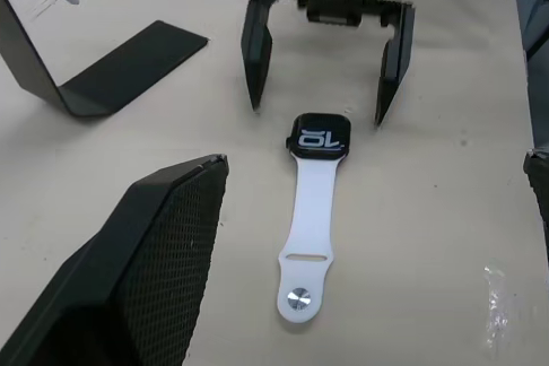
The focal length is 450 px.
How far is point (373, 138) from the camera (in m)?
0.284
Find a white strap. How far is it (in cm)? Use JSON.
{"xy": [305, 258], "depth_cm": 22.6}
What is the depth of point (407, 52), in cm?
28.4
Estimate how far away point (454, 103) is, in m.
0.309
